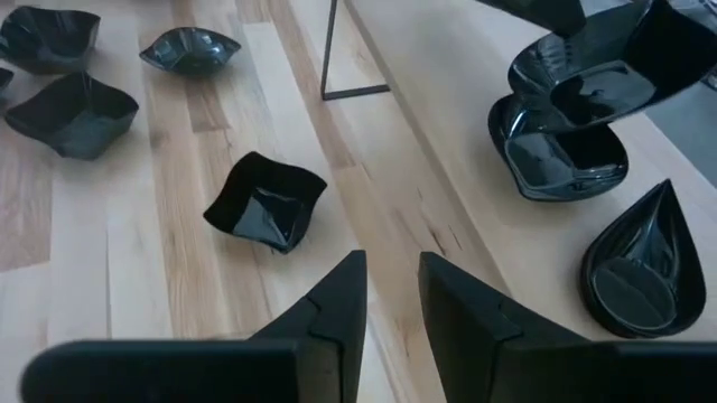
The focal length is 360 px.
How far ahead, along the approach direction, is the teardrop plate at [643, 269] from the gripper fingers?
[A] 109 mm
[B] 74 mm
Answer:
[B]
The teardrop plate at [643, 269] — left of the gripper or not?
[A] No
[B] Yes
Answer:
[A]
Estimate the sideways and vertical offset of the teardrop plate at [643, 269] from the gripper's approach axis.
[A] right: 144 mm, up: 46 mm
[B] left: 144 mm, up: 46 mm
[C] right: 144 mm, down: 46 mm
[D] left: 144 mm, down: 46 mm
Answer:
[C]
